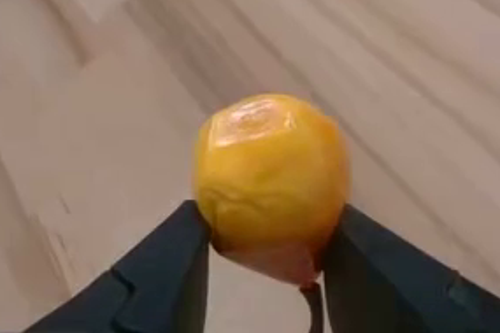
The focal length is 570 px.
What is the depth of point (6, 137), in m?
0.347
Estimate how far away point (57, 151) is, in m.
0.330
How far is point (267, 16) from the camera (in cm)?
32.8
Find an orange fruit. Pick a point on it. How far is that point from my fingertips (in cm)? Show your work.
Where the fingertips would meet: pixel (277, 223), depth ≈ 10.9 cm
Orange fruit: pixel (271, 149), depth ≈ 9.2 cm
Forward = object depth − fingertip depth = 9.2 − 10.9 = -1.7 cm
Right of the fingertips ≈ -0.3 cm
Down from the fingertips ≈ -1.5 cm
Total distance = √(forward² + right² + down²) = √((-1.7)² + (-0.3)² + (-1.5)²) = 2.3 cm
